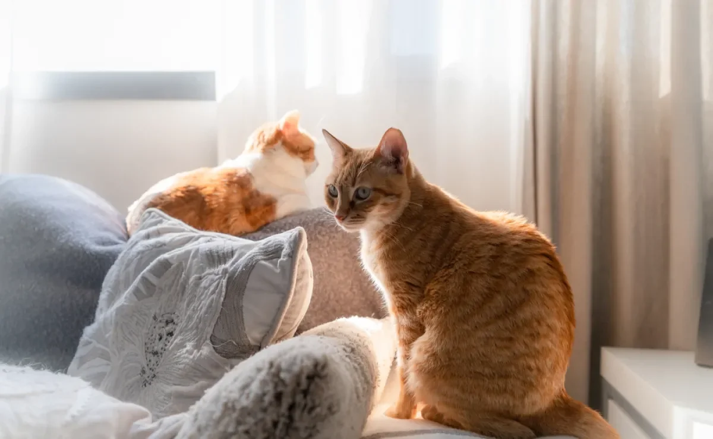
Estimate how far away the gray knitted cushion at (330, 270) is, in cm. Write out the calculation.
Edges: (290, 214), (340, 318)
True size ~ 25.2 cm
Size in the image = sqrt((340 - 290)**2 + (318 - 214)**2) = 115 px
Focal length ~ 520 px
Distance from the camera = focal length * true size / size in the image = 520 * 25.2 / 115 = 113.9 cm
